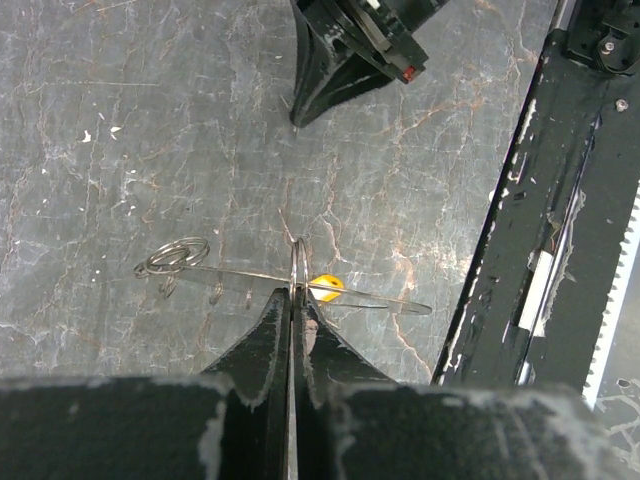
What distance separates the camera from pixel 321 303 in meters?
0.360

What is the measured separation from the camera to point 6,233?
13.61 inches

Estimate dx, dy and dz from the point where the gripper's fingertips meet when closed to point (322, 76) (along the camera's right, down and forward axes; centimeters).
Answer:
(1.1, -12.0, 11.9)

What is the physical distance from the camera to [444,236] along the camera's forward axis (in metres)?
0.378

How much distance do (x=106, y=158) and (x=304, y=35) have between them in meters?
0.209

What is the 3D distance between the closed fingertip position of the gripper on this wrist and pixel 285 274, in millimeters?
213

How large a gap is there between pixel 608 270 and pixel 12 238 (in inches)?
19.96

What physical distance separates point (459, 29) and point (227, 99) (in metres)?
0.226

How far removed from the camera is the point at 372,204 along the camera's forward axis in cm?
37.7

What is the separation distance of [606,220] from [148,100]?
1.366 ft

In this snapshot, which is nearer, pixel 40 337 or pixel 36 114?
pixel 40 337

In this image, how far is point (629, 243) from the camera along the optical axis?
0.389 metres

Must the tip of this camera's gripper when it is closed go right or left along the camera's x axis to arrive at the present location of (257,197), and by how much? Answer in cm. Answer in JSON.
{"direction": "left", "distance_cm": 4.4}

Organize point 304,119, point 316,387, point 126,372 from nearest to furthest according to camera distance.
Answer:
point 316,387, point 304,119, point 126,372

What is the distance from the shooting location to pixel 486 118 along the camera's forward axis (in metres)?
0.398

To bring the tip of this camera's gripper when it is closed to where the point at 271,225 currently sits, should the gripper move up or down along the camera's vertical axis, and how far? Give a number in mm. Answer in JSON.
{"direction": "up", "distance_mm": 31}

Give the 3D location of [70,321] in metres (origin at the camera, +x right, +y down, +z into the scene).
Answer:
(-0.203, 0.066, 0.340)

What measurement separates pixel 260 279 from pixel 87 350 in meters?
0.151

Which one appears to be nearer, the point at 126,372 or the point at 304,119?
the point at 304,119

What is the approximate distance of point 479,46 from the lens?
40.8 centimetres

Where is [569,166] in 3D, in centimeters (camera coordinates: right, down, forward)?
(22.3, -6.6, 39.7)

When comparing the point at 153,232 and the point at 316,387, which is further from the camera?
the point at 153,232

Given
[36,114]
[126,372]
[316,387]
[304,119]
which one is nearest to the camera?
[316,387]

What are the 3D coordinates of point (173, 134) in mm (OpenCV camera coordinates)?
(-128, -92, 370)

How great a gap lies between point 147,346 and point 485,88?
373mm

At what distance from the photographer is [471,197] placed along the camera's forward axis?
0.385 m

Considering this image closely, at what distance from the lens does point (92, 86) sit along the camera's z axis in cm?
37.0
